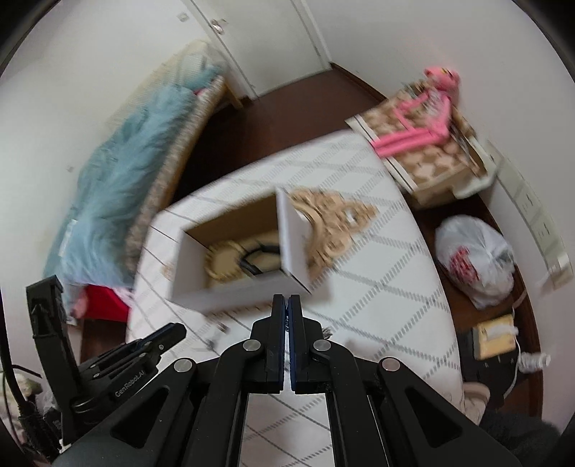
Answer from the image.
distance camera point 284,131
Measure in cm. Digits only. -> 134.0
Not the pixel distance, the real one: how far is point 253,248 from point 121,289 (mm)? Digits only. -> 485
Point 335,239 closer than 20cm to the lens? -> no
